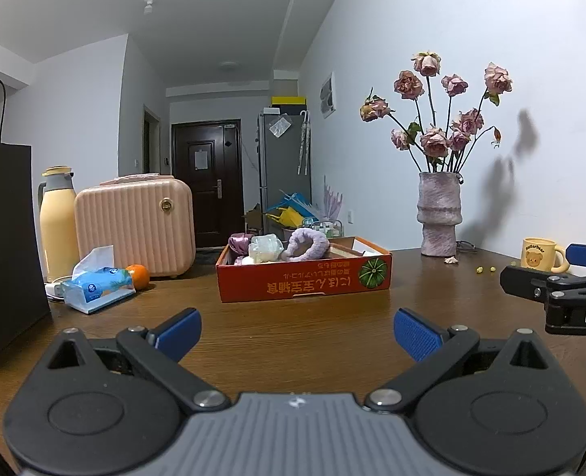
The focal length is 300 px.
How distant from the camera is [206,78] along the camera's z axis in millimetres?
3967

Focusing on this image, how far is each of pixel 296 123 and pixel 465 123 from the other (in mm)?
2720

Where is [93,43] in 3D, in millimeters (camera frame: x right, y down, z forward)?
(-2105, -2024, 2154)

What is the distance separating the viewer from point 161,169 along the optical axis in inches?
159.01

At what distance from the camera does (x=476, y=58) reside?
718 millimetres

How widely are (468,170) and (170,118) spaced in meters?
4.707

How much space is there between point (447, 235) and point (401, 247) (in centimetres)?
68.5

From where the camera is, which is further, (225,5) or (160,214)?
(225,5)

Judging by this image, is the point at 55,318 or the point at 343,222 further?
the point at 343,222

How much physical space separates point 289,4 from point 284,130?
137.6cm

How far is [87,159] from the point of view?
7.776 ft

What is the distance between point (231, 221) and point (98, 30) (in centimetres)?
353.8

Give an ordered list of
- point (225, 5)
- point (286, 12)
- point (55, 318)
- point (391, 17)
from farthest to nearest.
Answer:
point (286, 12) → point (225, 5) → point (391, 17) → point (55, 318)

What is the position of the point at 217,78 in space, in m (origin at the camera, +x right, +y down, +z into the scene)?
(-1.151, -2.406, 4.016)

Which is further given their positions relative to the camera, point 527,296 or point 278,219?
point 278,219

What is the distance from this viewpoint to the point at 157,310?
488mm

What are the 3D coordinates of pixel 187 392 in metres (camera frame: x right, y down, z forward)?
(-0.025, 0.036, 0.061)

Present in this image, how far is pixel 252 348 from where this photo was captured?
0.367 meters

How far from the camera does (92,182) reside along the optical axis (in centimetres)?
242.0

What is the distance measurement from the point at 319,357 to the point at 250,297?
220 millimetres

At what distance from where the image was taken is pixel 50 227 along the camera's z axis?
1.923 feet

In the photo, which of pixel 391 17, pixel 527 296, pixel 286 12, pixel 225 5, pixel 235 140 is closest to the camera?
pixel 527 296

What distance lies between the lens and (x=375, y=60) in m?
1.458
